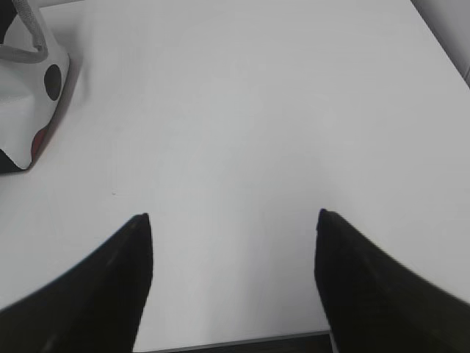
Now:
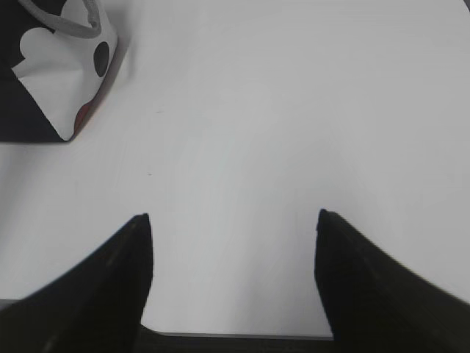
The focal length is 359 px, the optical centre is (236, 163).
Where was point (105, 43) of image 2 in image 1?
[55, 65]
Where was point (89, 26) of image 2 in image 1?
[35, 50]
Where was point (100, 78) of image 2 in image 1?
[54, 101]
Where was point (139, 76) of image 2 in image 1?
[95, 95]
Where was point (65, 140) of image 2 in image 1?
[23, 169]
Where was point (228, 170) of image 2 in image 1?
[192, 180]
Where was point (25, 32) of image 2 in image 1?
out of view
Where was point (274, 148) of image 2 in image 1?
[236, 153]
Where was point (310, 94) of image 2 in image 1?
[267, 95]
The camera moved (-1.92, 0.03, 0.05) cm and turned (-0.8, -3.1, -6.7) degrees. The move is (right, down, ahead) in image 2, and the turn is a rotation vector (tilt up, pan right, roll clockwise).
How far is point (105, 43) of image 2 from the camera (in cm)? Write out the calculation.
Same point in image 1: (55, 65)
Lens distortion: small
Corrected for the turn = (55, 65) rotated by (0.8, 3.1, 6.7) degrees = (91, 43)
Shift in x = 91 − 105 = -14 px
Pixels from centre = 91 − 236 = -145 px
Depth = (focal length × move right − pixels from centre × move ahead) / shift = (359 × (-1.92) − (-145) × 0.05) / (-14) = (-689.28 − (-7.25)) / (-14) = -682.03 / (-14) = 48.7 cm
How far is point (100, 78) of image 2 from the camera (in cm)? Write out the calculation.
Same point in image 1: (54, 101)
Lens distortion: small
Corrected for the turn = (54, 101) rotated by (0.8, 3.1, 6.7) degrees = (86, 78)
Shift in x = 86 − 100 = -14 px
Pixels from centre = 86 − 236 = -150 px
Depth = (focal length × move right − pixels from centre × move ahead) / shift = (359 × (-1.92) − (-150) × 0.05) / (-14) = (-689.28 − (-7.5)) / (-14) = -681.78 / (-14) = 48.7 cm
